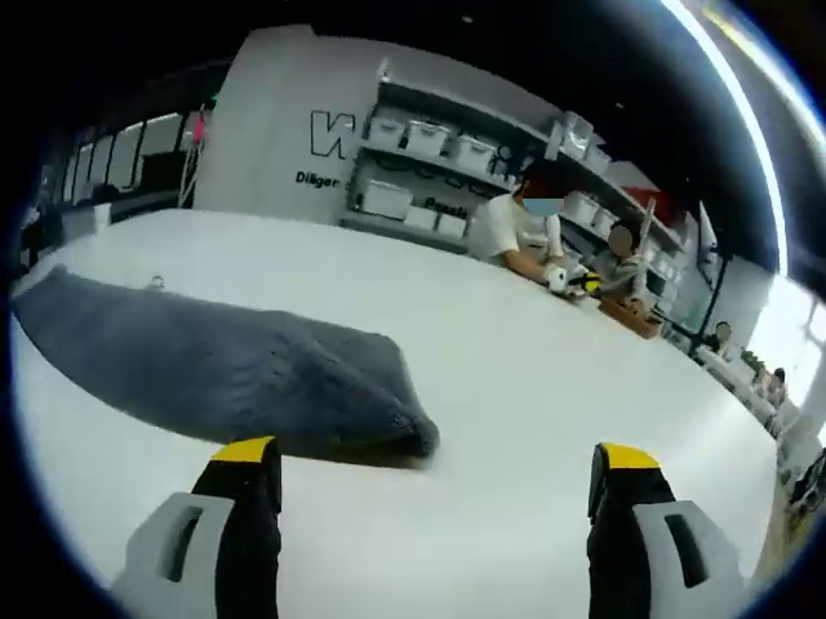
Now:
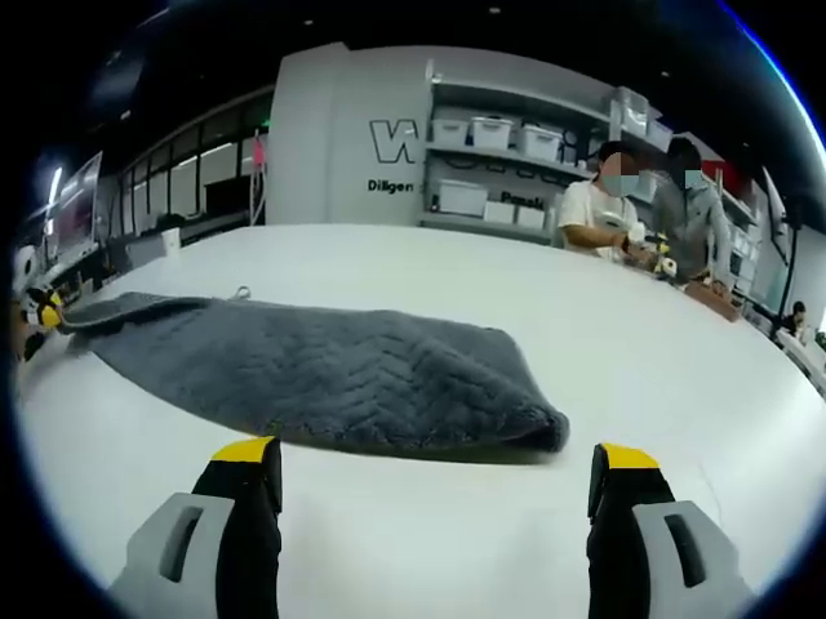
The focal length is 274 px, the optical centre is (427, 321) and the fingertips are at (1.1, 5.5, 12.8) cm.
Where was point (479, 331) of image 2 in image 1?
[363, 336]
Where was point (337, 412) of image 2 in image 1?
[224, 407]
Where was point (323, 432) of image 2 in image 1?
[211, 426]
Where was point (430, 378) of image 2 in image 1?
[306, 380]
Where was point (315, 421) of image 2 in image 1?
[205, 414]
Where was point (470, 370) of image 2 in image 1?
[342, 375]
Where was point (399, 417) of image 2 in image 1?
[277, 415]
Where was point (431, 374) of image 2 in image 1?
[308, 376]
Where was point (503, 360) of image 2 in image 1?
[381, 366]
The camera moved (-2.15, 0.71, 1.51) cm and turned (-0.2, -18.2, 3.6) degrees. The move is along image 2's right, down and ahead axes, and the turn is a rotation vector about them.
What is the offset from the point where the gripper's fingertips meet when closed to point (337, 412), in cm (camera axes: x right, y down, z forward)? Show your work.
In image 1: (224, 407)
Lens distortion: too large to triangulate
Estimated depth ≈ 15.7 cm
Right of the camera ≈ -5.6 cm
Down from the camera ≈ 5.6 cm
From the fingertips = (right, down, depth) − fingertips = (-5.6, 5.6, 15.7) − (1.1, 5.5, 12.8) = (-6.7, 0.1, 2.9) cm
Between the fingers? no
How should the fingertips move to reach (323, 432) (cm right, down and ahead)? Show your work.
In image 1: (211, 426)
Lens distortion: too large to triangulate
Estimated depth ≈ 14.5 cm
Right of the camera ≈ -6.2 cm
Down from the camera ≈ 6.6 cm
From the fingertips = (right, down, depth) − fingertips = (-6.2, 6.6, 14.5) − (1.1, 5.5, 12.8) = (-7.3, 1.1, 1.7) cm
Between the fingers? no
